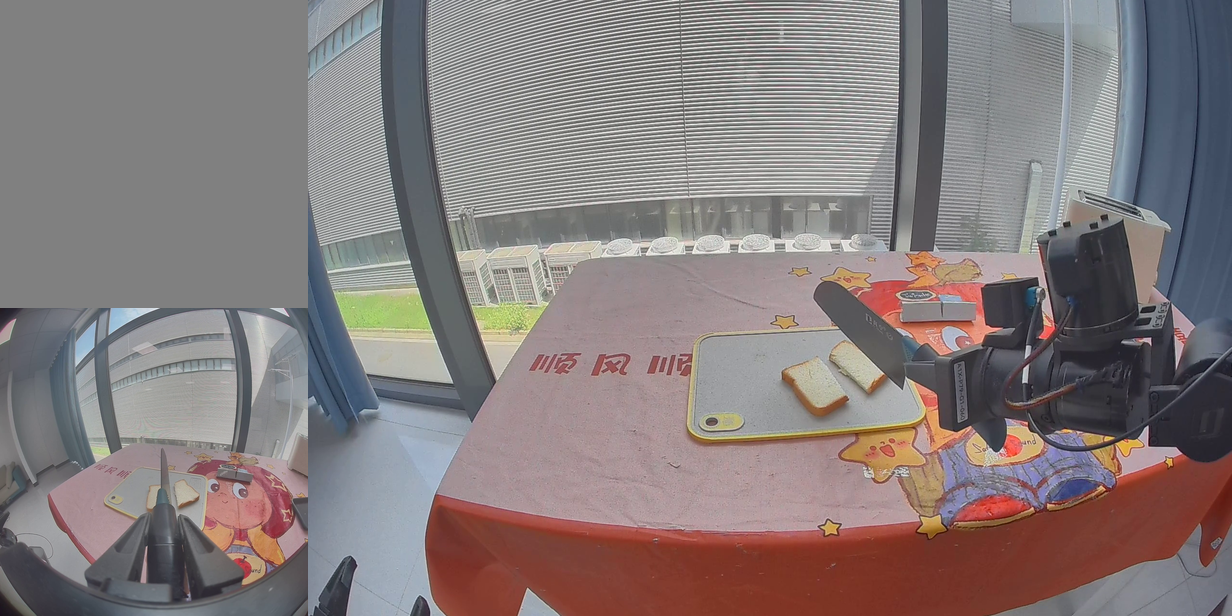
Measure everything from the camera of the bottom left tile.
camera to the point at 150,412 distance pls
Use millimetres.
1043 mm

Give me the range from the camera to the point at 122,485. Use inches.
12.6 in

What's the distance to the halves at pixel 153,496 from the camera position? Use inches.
9.6 in

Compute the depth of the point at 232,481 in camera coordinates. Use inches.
10.3 in

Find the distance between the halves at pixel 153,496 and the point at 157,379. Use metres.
1.053 m

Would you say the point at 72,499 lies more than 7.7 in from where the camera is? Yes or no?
yes

